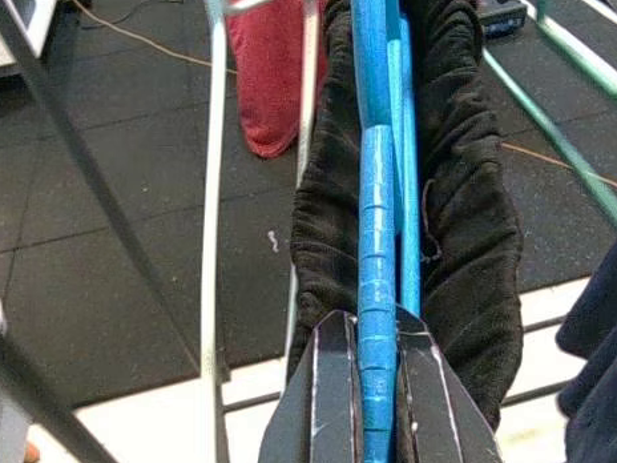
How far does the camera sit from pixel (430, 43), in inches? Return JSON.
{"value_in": 6.4}

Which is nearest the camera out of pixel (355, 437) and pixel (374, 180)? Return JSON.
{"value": "pixel (355, 437)"}

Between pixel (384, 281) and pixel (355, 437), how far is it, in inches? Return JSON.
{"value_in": 1.2}

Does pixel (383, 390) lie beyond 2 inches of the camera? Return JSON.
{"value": true}

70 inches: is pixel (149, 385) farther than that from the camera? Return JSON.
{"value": false}

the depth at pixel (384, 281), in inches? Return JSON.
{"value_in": 3.7}

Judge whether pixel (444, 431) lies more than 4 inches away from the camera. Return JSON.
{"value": false}

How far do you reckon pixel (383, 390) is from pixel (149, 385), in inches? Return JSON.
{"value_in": 37.0}

